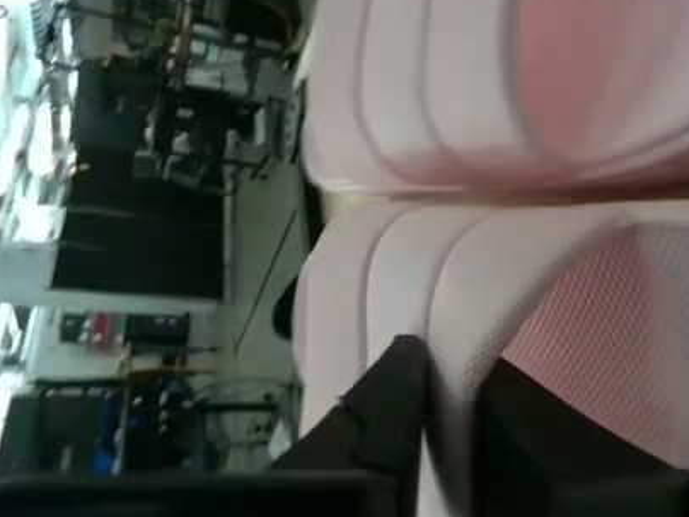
Is pixel [159, 459] nearer the camera than pixel [410, 429], or is it the reverse?
A. pixel [159, 459] B. pixel [410, 429]
B. pixel [410, 429]
Q: distance between pixel [159, 459] and pixel [232, 453]?
A. 1.1 feet B. 2.3 feet
B. 2.3 feet
What's the depth to pixel [289, 406]?
A. 10.9 feet B. 7.0 feet C. 16.9 feet D. 26.2 feet
A. 10.9 feet
